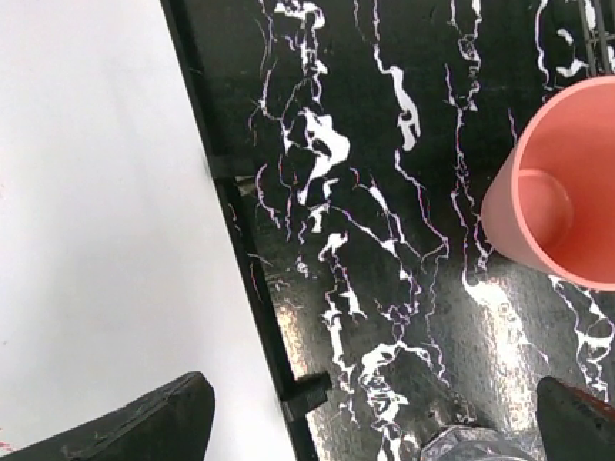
If something struck the white board @ 86,283 on its left as seen in the photo, would the white board @ 86,283 move toward the middle or the edge of the frame?
the middle
Gripper's leading side when heading for the pink cup @ 602,200, camera view: right or left?
right
Turn this picture through a half turn: is the pink cup @ 602,200 then on the left or right of it?
left
Starting at the middle of the photo, does the path to the white board @ 86,283 head away from or towards the right border?
away from
